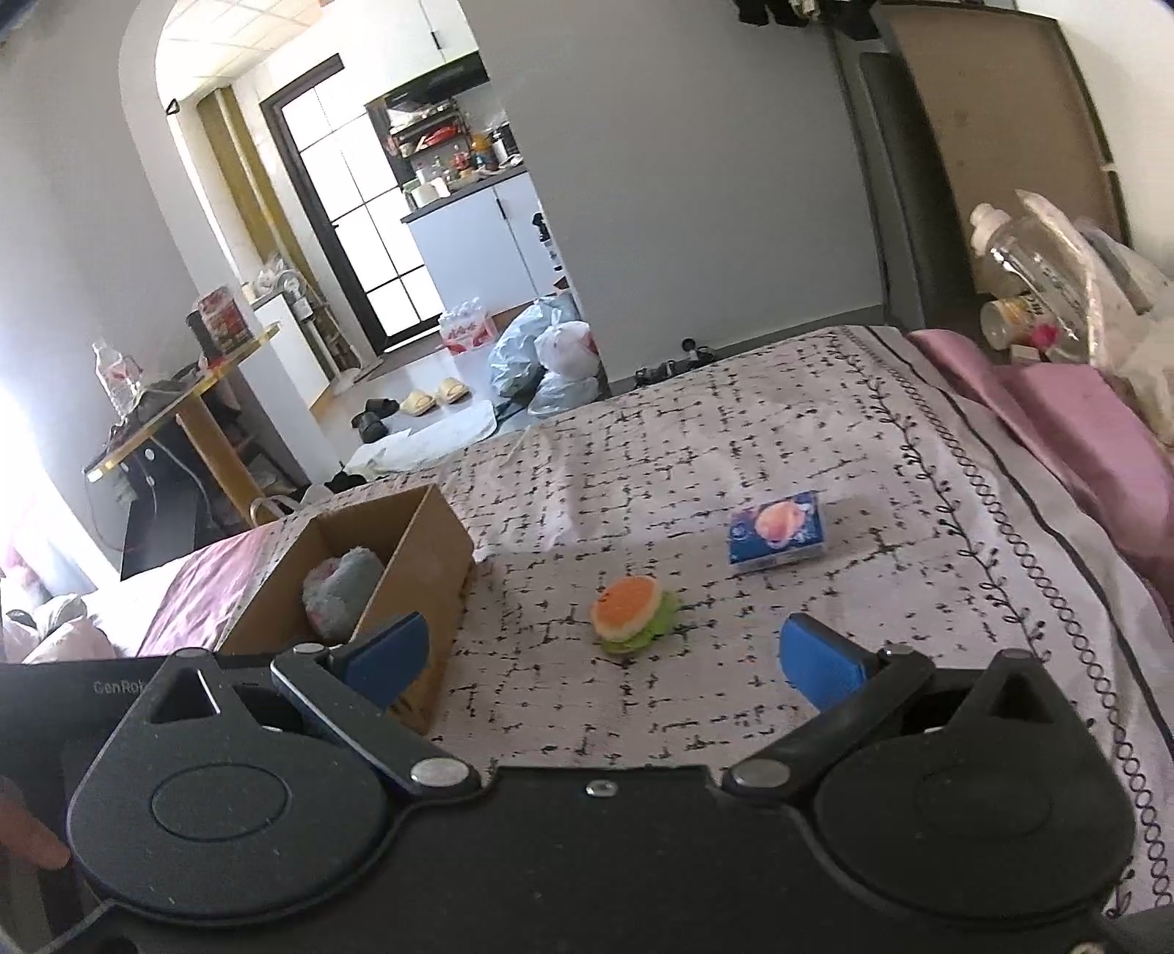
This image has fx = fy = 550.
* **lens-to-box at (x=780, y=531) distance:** 375 millimeters.
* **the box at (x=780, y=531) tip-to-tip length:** 71 millimeters.
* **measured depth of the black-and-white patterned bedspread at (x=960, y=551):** 315 millimeters.
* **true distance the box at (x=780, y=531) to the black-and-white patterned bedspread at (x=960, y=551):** 133 millimeters.
